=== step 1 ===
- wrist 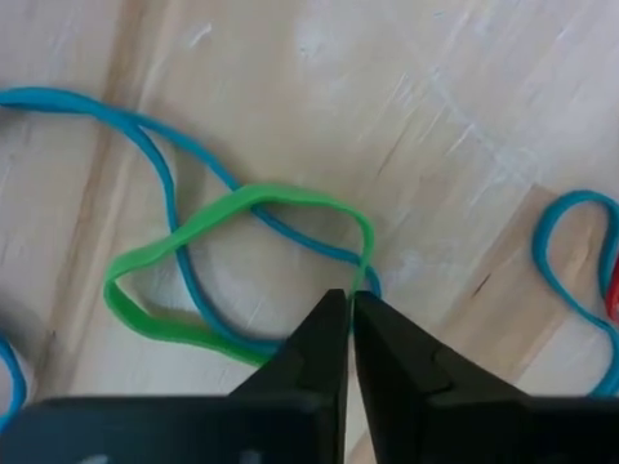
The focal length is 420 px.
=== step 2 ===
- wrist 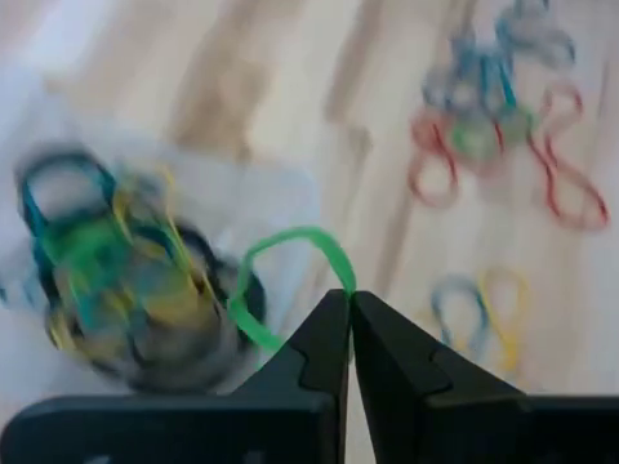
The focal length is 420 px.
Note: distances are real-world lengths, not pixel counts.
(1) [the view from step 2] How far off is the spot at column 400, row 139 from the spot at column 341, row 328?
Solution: 26 cm
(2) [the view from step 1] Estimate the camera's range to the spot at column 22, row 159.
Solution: 8 cm
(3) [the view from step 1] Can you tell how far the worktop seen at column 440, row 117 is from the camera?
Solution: 10 cm
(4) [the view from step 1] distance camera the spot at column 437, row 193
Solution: 11 cm
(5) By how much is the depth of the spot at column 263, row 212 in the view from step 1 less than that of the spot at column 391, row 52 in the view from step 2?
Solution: 25 cm
